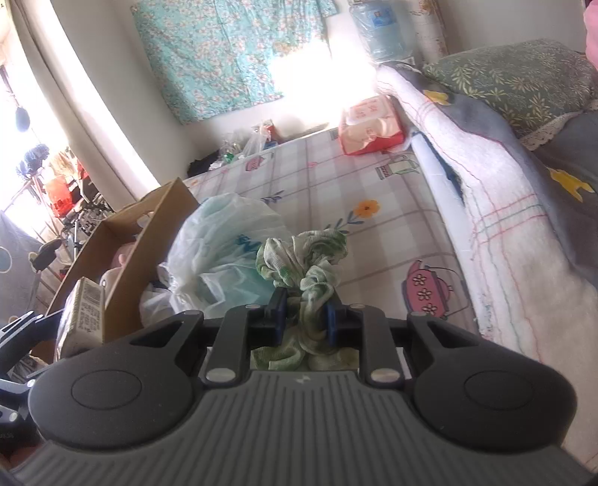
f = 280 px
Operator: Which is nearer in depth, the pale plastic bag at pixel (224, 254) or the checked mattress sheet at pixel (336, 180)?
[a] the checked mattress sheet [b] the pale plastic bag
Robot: [b]
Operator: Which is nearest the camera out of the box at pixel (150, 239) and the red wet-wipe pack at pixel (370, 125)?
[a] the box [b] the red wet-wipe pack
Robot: [a]
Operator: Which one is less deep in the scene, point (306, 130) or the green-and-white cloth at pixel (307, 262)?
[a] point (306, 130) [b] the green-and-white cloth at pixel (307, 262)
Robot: [b]
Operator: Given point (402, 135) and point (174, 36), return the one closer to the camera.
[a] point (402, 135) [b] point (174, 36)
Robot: [a]
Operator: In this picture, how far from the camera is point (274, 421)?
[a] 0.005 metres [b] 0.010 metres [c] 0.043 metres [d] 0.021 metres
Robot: [c]
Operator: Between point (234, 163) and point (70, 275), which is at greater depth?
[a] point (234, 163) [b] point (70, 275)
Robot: [a]
